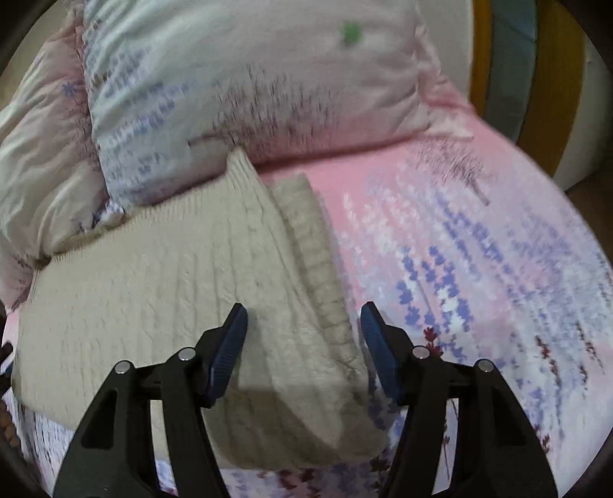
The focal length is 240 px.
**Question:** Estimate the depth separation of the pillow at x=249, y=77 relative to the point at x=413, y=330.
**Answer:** 36 millimeters.

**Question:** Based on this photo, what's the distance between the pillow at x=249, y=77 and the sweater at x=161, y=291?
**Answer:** 178 millimeters.

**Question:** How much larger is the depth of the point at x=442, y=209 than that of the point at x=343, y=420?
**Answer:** 94 millimeters.

